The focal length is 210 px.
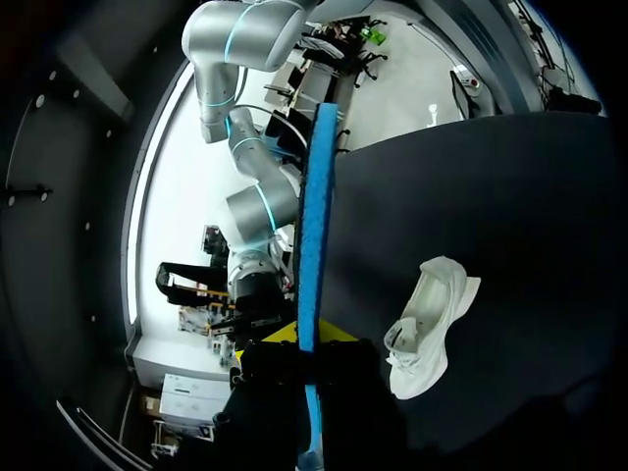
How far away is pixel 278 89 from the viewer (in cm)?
256.0

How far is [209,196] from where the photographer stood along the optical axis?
2717mm

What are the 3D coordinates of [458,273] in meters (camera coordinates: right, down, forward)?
(0.220, 0.049, 0.252)

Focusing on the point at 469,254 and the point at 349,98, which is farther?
the point at 349,98

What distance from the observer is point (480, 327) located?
0.239 meters

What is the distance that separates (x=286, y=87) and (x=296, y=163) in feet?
5.092

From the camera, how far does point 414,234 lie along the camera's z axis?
1.400 ft

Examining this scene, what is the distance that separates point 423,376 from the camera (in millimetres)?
264

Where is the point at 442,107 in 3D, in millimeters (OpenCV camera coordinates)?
(997, -1023, 1111)

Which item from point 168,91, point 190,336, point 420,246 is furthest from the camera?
point 190,336

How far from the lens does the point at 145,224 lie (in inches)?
94.92

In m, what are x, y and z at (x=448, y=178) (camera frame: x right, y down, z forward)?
(0.288, -0.132, 0.354)

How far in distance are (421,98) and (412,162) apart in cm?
150.7

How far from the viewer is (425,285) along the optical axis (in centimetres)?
30.3

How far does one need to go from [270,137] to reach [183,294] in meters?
1.931

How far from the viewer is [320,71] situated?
297.0 cm

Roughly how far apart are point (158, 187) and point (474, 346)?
349.5 centimetres

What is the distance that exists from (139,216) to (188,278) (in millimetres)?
1374

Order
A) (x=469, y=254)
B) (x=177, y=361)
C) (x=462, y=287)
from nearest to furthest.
1. (x=462, y=287)
2. (x=469, y=254)
3. (x=177, y=361)

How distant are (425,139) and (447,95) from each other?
1.303 metres

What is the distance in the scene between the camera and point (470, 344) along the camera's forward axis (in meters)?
0.244

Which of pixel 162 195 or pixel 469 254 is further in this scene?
pixel 162 195
